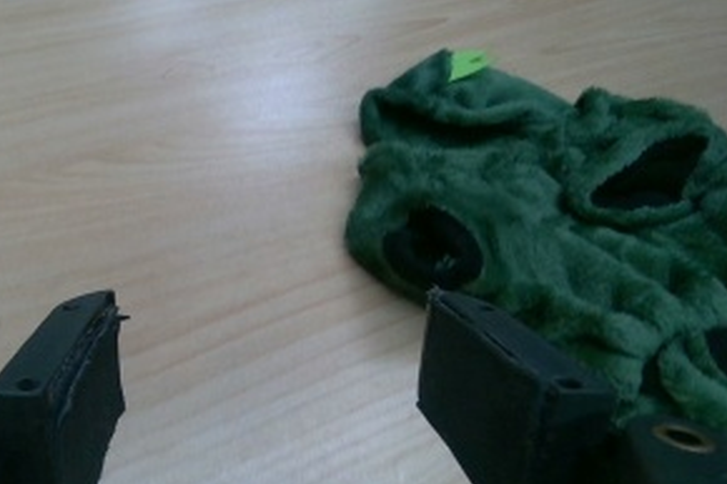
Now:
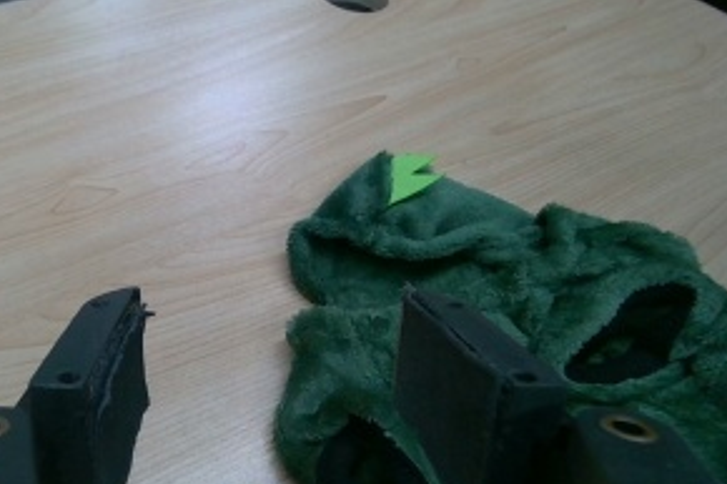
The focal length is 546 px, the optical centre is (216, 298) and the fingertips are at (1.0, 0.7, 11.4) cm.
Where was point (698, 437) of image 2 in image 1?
[700, 258]
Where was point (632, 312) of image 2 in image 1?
[653, 161]
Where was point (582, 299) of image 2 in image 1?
[610, 148]
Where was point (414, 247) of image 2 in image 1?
[468, 114]
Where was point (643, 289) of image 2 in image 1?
[663, 141]
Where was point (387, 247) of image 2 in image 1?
[444, 112]
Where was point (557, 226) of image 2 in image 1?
[594, 102]
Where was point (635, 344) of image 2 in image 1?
[652, 186]
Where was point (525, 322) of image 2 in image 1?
[559, 172]
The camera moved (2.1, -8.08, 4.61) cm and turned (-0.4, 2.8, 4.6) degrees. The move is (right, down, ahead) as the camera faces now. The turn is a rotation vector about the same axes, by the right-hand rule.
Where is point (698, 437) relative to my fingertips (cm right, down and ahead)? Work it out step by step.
Match in image 1: (700, 258)
Lens distortion: small
Without the rotation = (700, 258) rotated by (0.4, -2.8, -4.6) degrees = (650, 220)
Disparity in y = 220 - 437 = -217 px
Pixels from centre = 220 - 298 = -78 px
Depth = (focal length * move down - pixels from centre * move ahead) / disparity = (546 * (-8.08) - (-78) * 4.61) / (-217) = (-4411.68 - (-359.58)) / (-217) = -4052.1 / (-217) = 18.7 cm
Right of the camera ≈ 16.7 cm
Down from the camera ≈ 4.8 cm
From the fingertips = (right, down, depth) - fingertips = (16.7, 4.8, 18.7) - (1.0, 0.7, 11.4) = (15.7, 4.1, 7.3) cm
Would the fingertips close on that exact spot? no
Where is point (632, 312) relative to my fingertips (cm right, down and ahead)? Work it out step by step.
Match in image 1: (653, 161)
Lens distortion: small
Without the rotation = (653, 161) rotated by (0.4, -2.8, -4.6) degrees = (600, 130)
Disparity in y = 130 - 312 = -182 px
Pixels from centre = 130 - 298 = -168 px
Depth = (focal length * move down - pixels from centre * move ahead) / disparity = (546 * (-8.08) - (-168) * 4.61) / (-182) = (-4411.68 - (-774.48)) / (-182) = -3637.2 / (-182) = 20.0 cm
Right of the camera ≈ 15.5 cm
Down from the camera ≈ 0.5 cm
From the fingertips = (right, down, depth) - fingertips = (15.5, 0.5, 20.0) - (1.0, 0.7, 11.4) = (14.5, -0.2, 8.6) cm
Would the fingertips close on that exact spot? no
